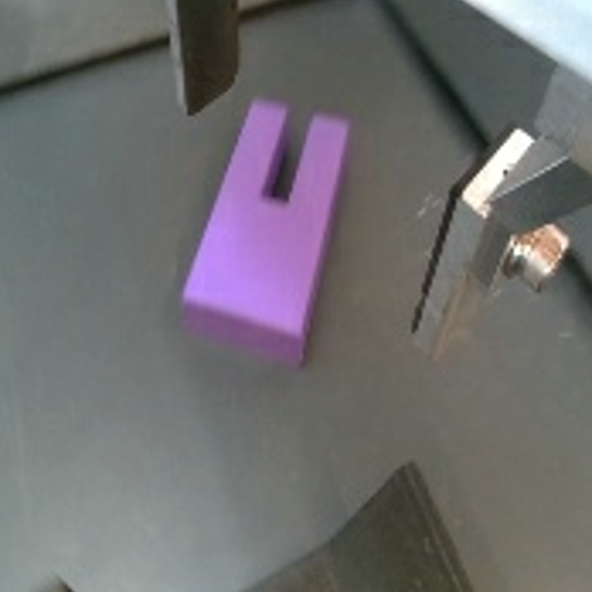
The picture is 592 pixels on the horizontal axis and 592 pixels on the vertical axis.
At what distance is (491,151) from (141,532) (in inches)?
6.20

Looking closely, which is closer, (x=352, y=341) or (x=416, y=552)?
(x=416, y=552)

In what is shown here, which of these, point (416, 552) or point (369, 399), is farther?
point (369, 399)

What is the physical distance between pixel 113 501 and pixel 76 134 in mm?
166

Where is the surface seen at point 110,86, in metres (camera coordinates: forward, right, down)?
(0.311, -0.110, -0.093)

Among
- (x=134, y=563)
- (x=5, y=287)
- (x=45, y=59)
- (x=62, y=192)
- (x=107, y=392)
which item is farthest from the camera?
(x=45, y=59)

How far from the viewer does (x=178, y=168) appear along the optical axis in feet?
0.924

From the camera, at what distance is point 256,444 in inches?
8.37

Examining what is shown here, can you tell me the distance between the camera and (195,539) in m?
0.195

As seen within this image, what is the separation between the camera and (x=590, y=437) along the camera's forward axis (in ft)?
0.716

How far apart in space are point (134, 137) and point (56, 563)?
173 mm

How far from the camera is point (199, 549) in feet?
0.635

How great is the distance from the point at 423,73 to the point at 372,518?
21.9cm

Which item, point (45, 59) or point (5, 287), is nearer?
point (5, 287)

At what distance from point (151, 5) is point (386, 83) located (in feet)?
0.479

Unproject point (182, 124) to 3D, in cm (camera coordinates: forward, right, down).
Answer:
(29.8, -6.4, -7.3)

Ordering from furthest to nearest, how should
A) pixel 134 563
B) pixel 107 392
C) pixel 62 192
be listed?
pixel 62 192
pixel 107 392
pixel 134 563

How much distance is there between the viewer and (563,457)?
0.214 meters

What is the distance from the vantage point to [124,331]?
0.235 m

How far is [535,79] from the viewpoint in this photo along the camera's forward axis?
0.273 metres

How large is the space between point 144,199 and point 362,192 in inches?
4.42

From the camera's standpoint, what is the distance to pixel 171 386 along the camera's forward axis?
0.733ft

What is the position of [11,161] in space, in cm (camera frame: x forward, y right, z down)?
(28.2, -15.4, -5.5)
